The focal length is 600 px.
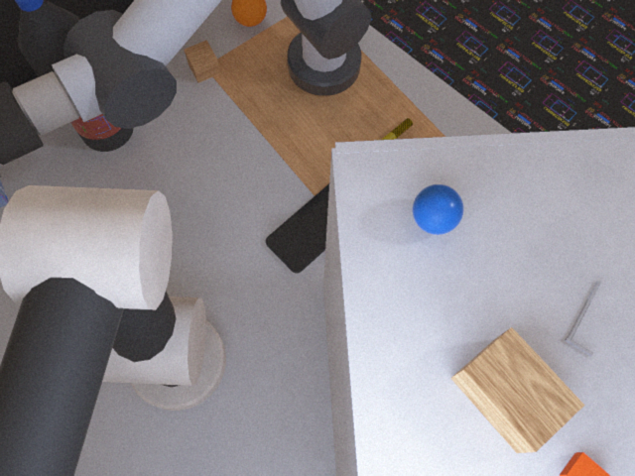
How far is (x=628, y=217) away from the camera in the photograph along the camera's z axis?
494 mm

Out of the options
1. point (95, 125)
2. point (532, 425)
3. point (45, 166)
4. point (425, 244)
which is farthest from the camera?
point (45, 166)

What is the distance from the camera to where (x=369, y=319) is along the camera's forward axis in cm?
46.2

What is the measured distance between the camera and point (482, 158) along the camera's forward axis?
1.683ft

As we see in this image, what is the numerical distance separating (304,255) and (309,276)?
0.033 m

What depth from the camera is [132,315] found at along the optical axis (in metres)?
0.571

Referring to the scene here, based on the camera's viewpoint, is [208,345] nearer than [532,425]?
No

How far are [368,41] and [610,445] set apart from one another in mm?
830

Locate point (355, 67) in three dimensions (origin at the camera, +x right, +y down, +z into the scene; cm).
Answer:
(6.5, -28.8, 101.6)

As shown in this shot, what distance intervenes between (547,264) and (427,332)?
114 mm

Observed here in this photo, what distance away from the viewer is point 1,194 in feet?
2.456

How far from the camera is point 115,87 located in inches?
27.23

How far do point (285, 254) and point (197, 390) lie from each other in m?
0.238

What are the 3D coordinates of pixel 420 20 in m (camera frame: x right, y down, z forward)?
(0.385, -0.816, 2.253)

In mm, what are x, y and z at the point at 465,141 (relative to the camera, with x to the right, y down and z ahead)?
(128, -83, 518)

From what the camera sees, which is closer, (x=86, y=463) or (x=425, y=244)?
(x=425, y=244)

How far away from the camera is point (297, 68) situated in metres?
1.014

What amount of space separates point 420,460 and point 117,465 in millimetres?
548

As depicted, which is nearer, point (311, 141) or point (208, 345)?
point (208, 345)

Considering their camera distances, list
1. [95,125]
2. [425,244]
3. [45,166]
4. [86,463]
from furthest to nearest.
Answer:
1. [45,166]
2. [95,125]
3. [86,463]
4. [425,244]

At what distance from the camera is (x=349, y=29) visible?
91.2 centimetres

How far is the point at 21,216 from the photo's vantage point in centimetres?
47.9

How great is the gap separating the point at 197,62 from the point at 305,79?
0.596ft
